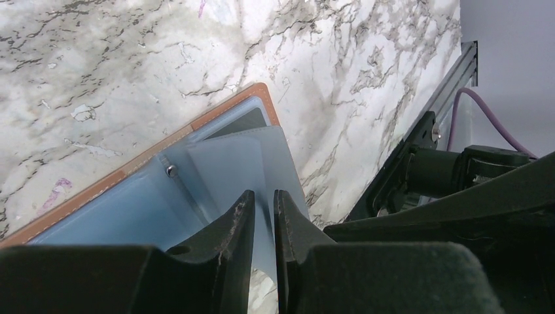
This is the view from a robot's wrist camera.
What depth would a depth sensor at the camera report for the spot at pixel 209,243? Round it.
Answer:
Somewhere near 3 inches.
Report the depth value at the spot at pixel 152,180. Round it.
Answer:
Looks like 6 inches.
Compared with the spot at pixel 393,195, is the spot at pixel 168,108 farther from the camera?
Answer:
No.
Quick one: depth of the spot at pixel 491,199? Round it.
Answer:
Depth: 4 inches.
Depth estimate for the spot at pixel 85,233, please. Round it.
Answer:
About 5 inches.
How far do you reckon the spot at pixel 152,180 is from the spot at pixel 491,199? Round it.
Answer:
My estimate is 6 inches.
Guess how far the spot at pixel 281,56 is from the lens. Round it.
Answer:
Its depth is about 8 inches.
